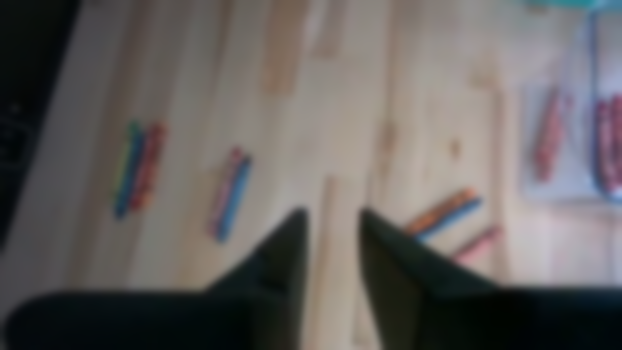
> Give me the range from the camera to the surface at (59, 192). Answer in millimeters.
331 millimetres
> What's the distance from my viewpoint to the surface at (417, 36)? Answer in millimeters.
345 millimetres
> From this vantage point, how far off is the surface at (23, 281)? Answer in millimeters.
314 millimetres
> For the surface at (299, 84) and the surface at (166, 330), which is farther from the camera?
the surface at (299, 84)
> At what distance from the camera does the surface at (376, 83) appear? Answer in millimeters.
337 millimetres
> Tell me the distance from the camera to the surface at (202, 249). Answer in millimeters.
312 millimetres
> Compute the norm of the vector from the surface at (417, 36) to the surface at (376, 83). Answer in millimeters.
72 millimetres
